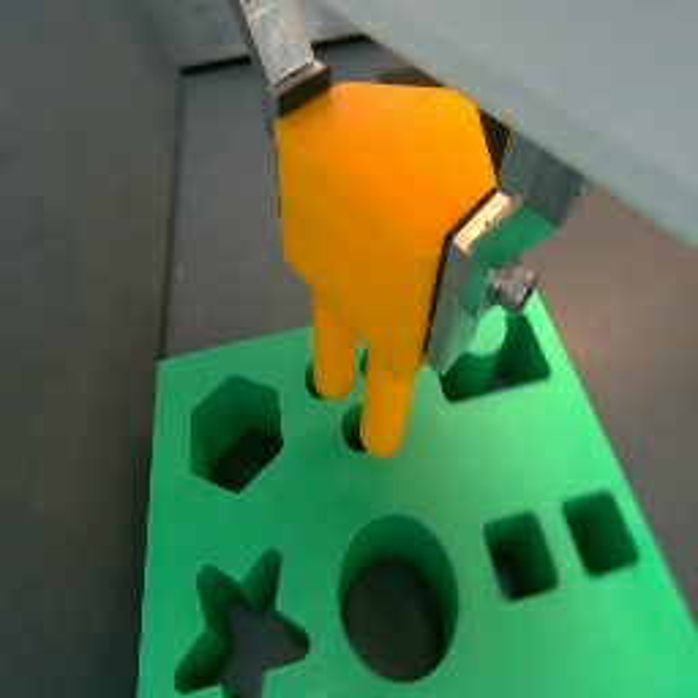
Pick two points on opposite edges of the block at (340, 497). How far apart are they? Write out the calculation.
True span: about 23.3 cm
Edges: (151, 497), (631, 497)
Span in the image = 631 - 151 = 480 px
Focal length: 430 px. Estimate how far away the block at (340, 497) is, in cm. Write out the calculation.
Depth = focal length * true span / span in the image = 430 * 23.3 / 480 = 20.9 cm
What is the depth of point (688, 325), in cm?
30.7
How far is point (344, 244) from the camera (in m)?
0.137
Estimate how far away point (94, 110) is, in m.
0.351
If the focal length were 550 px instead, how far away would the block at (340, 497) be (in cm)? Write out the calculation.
Depth = focal length * true span / span in the image = 550 * 23.3 / 480 = 26.7 cm
